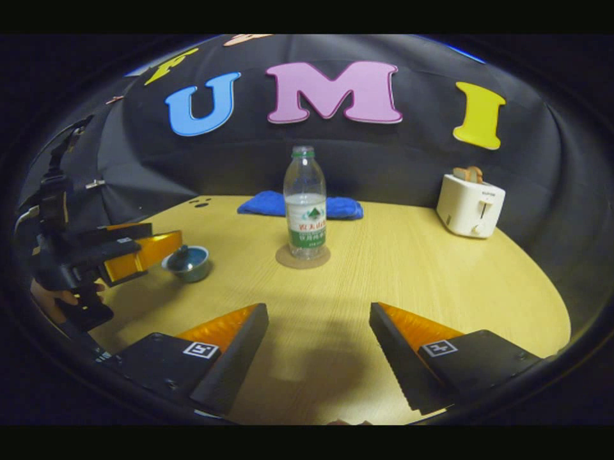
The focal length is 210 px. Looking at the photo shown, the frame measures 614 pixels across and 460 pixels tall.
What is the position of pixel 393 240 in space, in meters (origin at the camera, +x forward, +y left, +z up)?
(0.433, -0.188, -0.022)

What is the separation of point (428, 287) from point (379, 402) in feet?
0.72

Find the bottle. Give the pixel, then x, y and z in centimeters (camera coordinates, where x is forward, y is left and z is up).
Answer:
[304, 204], at (31.1, 0.4, 4.3)

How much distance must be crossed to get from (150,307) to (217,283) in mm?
131

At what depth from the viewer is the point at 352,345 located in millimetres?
200

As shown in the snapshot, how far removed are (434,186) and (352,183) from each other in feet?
0.89

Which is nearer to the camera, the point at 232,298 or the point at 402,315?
the point at 402,315

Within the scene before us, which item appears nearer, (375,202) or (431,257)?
(431,257)

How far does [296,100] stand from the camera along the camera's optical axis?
511 mm

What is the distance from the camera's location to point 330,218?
0.54 meters

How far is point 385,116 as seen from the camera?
0.49 metres

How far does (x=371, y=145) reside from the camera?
558 millimetres

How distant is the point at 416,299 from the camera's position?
0.26 meters

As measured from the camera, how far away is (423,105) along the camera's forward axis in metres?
0.44

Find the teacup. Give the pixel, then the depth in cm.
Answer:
(187, 263), 29.0 cm

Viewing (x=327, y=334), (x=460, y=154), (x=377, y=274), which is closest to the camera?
(x=327, y=334)

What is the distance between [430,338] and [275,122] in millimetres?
672

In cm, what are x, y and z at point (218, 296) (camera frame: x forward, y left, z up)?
(28.0, 13.4, -11.0)

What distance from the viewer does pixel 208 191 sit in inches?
29.92

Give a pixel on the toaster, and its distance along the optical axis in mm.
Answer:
[470, 204], 407 mm
